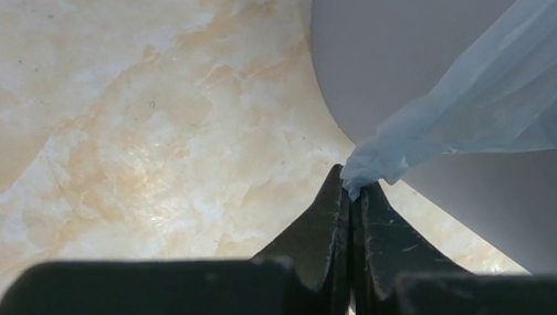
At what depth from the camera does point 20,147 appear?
9.14 inches

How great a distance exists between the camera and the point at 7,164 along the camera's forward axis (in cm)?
23.2

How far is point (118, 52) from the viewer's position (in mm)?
233

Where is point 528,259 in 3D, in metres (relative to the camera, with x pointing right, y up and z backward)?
(0.084, -0.035, -0.152)

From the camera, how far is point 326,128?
0.282 metres

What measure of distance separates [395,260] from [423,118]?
0.246 ft

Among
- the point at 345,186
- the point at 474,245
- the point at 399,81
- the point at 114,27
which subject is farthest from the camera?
the point at 474,245

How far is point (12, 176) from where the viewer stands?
235mm

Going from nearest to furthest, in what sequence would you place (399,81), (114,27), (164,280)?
(164,280), (399,81), (114,27)

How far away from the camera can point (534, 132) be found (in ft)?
0.424

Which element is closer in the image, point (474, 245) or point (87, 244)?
point (87, 244)

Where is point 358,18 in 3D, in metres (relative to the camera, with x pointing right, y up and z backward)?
(0.037, 0.064, -0.212)

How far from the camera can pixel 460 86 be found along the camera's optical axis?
0.139 m

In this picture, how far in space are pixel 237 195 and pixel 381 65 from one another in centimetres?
11.7

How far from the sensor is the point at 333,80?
250mm

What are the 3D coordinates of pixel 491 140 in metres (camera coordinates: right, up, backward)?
(0.065, 0.005, -0.139)

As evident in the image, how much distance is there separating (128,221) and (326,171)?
11.1 cm

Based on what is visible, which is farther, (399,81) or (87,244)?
(87,244)

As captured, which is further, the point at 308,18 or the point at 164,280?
the point at 308,18

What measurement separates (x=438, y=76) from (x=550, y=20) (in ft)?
0.162

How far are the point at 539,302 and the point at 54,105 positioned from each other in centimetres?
23.5

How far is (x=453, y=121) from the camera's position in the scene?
0.461 feet

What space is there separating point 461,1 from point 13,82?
0.625 ft
